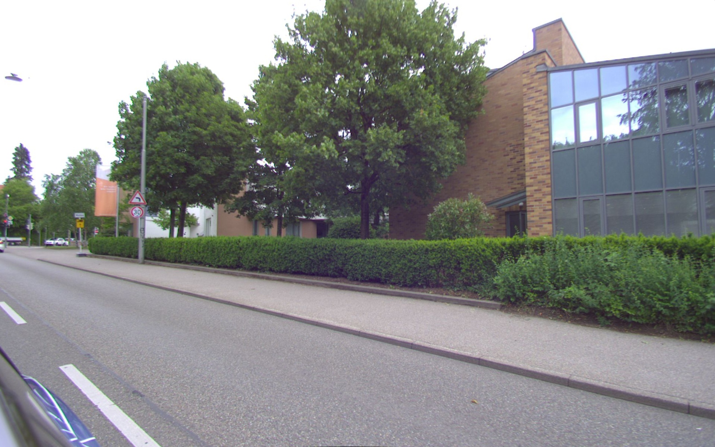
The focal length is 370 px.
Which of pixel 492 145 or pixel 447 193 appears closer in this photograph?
pixel 492 145

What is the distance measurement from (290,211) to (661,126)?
17.0 metres

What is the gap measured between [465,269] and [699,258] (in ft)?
13.1

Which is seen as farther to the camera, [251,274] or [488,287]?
[251,274]

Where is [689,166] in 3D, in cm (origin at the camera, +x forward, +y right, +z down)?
(991, 901, -144)

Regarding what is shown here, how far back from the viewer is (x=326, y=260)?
11.5 metres

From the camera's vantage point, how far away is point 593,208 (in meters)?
11.4

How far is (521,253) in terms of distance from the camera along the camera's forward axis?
28.2ft

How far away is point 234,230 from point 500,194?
87.2 ft

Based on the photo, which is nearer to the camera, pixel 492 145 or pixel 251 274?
pixel 251 274

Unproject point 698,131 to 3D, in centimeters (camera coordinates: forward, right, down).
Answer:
(984, 917, -233)

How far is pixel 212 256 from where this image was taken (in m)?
15.7

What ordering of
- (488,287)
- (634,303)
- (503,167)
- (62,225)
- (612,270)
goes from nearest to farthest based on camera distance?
1. (634,303)
2. (612,270)
3. (488,287)
4. (503,167)
5. (62,225)

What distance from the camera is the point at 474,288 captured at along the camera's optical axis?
28.3 feet

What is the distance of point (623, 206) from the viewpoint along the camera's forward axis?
10862mm

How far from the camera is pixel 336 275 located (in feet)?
37.1

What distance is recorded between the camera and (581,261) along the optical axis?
7.04 meters

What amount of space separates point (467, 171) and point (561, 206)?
4.63m

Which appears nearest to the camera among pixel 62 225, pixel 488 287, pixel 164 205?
pixel 488 287

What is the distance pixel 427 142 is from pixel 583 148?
484 centimetres

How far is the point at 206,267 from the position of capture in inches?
639

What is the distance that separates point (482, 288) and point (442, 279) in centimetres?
97

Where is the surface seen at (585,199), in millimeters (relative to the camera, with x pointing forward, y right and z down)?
(11493, 7243, -683)
